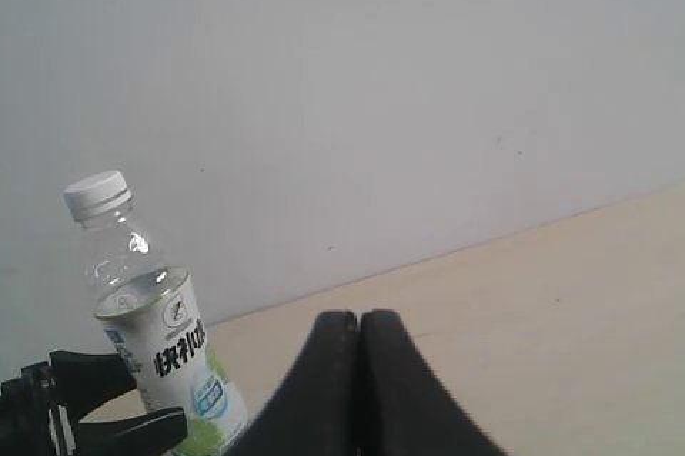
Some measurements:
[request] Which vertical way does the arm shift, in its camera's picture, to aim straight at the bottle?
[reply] Direction: down.
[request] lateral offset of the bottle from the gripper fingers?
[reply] That's 4.7 inches left.
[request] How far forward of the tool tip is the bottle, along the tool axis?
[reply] Around 11.7 inches forward.
